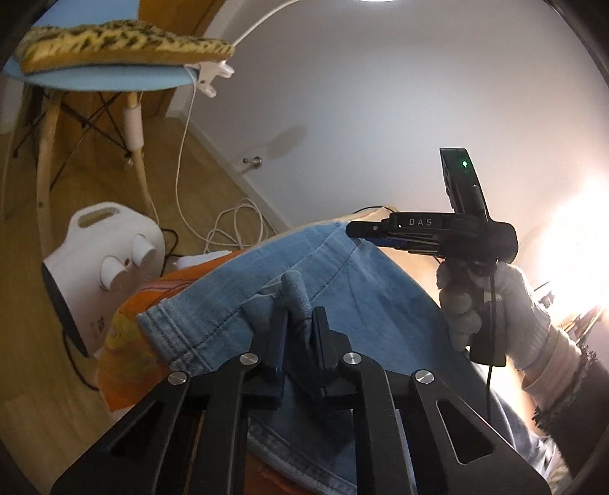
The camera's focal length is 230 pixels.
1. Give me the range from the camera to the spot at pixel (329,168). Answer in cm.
66
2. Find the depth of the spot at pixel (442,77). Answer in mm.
393
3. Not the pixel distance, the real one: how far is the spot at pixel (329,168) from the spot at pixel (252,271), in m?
0.60
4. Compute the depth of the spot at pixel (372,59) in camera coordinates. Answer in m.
0.48
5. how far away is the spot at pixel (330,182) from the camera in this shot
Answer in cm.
68
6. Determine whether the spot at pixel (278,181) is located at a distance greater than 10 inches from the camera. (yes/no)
Yes.
